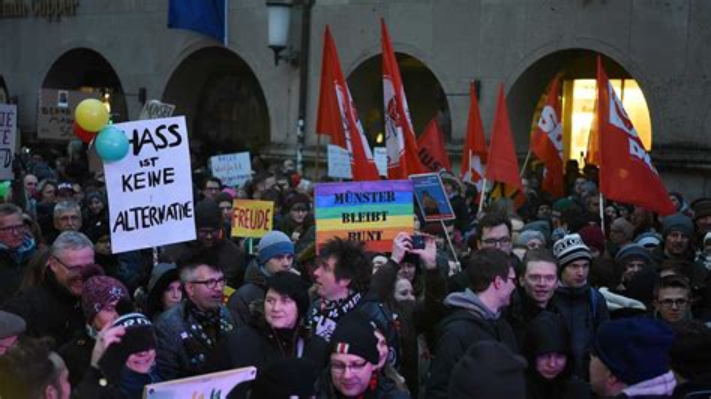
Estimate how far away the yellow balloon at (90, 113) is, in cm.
787.5
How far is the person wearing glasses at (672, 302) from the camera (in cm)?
657.8
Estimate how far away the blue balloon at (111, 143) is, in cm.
670.7
